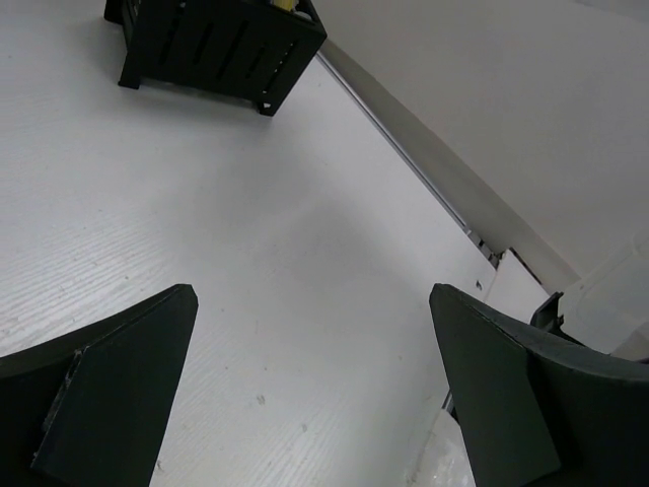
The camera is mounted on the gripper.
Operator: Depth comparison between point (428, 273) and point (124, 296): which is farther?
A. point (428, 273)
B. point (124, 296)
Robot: A
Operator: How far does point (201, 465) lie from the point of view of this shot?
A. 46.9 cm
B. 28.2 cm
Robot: B
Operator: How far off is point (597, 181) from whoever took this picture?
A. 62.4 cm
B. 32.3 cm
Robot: A
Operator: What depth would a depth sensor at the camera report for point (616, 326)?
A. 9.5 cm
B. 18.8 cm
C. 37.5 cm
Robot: C
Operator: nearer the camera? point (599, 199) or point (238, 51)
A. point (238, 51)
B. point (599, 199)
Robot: A
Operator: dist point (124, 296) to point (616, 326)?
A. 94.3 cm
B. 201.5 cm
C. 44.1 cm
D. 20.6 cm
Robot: C
